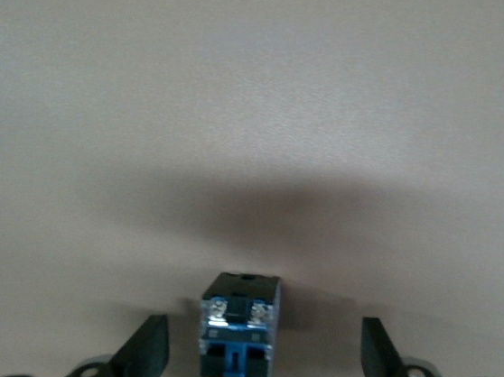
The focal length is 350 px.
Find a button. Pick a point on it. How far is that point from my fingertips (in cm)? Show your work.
Where the fingertips would meet: pixel (268, 327), depth ≈ 16.4 cm
Button: pixel (236, 331), depth ≈ 14.1 cm
Ahead = object depth - fingertip depth = 14.1 - 16.4 = -2.3 cm
Right of the fingertips ≈ -1.2 cm
Down from the fingertips ≈ -0.7 cm
Total distance = √(ahead² + right² + down²) = √((-2.3)² + (-1.2)² + (-0.7)²) = 2.7 cm
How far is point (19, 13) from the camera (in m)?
0.162
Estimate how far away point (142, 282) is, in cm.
17.3
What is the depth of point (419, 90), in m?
0.159
